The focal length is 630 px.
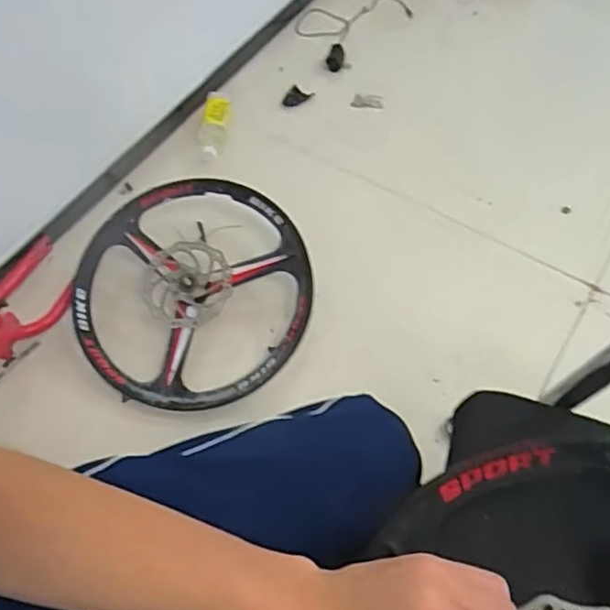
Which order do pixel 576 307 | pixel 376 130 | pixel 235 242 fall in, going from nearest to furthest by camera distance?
pixel 576 307
pixel 235 242
pixel 376 130

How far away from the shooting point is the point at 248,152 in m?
1.349

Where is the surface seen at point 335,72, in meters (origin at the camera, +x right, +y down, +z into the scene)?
(0.075, -0.548, 1.503)

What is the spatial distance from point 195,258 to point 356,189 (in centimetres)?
40.1

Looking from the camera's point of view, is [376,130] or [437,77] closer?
[376,130]

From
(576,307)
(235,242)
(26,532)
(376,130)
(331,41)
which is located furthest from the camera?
(331,41)

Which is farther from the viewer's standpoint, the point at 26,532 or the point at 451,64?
the point at 451,64

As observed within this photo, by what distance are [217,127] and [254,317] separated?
0.442m

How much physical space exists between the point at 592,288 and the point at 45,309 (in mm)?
989

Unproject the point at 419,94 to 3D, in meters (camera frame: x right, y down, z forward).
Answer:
(0.270, -0.494, 1.484)

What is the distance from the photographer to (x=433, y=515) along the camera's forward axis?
0.518 metres

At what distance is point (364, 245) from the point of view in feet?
4.060

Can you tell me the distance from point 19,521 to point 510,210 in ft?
3.666

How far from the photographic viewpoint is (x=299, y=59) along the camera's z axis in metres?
1.510

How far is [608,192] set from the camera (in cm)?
126.5

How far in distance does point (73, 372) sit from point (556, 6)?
4.768 ft

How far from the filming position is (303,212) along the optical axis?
1.295 m

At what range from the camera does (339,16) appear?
5.308 ft

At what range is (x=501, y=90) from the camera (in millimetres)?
1539

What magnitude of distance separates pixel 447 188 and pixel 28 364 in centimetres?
86.5

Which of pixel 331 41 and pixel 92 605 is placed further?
pixel 331 41

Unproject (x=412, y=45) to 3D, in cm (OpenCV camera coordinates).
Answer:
(27.7, -66.1, 161.3)

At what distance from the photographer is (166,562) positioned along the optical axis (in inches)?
13.88
